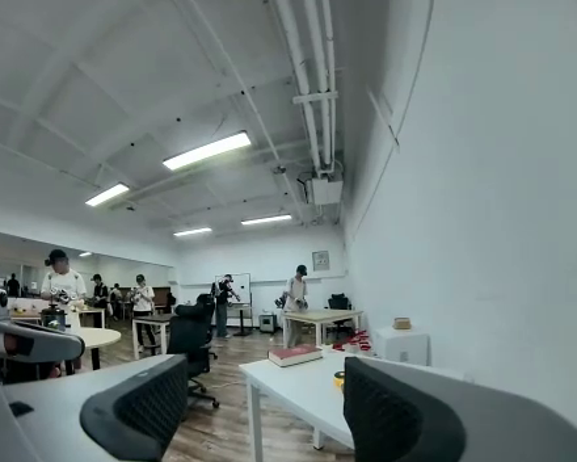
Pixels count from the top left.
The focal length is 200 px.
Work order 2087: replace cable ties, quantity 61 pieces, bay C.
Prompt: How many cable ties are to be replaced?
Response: The work order calls for 61 cable ties.

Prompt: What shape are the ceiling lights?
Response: The ceiling lights are long, narrow rectangles.

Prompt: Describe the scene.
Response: This is a wide view of a large indoor workspace with white walls and a wood-look floor. Several people, some wearing dark headgear, stand near tables spread around the room. Black office chairs are in the middle and at the back, and dark gripper parts show at the bottom of the view.

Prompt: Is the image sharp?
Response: No, the image is rather soft, and the people in the background lack fine detail.

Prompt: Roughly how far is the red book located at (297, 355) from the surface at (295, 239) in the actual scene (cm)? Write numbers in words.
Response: four hundred ninety-four centimetres

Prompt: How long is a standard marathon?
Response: A standard marathon is about 42.2 kilometres long.

